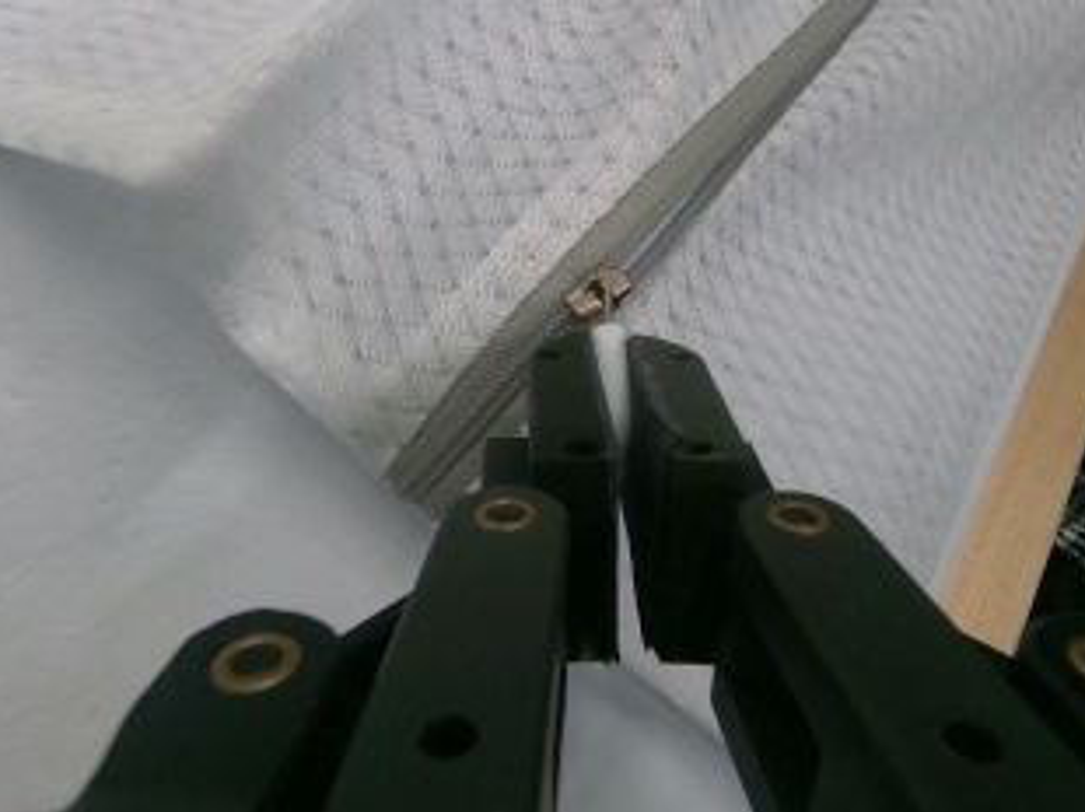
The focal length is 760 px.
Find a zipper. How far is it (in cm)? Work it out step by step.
Location: (624, 243)
Opposite edges: (603, 218), (656, 263)
Size in the image = √((656 - 603)² + (263 - 218)²) = 70 px
True size ≈ 1.4 cm
Depth = focal length × true size / size in the image = 760 × 1.4 / 70 = 15.2 cm
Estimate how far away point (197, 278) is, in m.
0.138
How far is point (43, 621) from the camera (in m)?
0.112
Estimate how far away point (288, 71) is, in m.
0.147
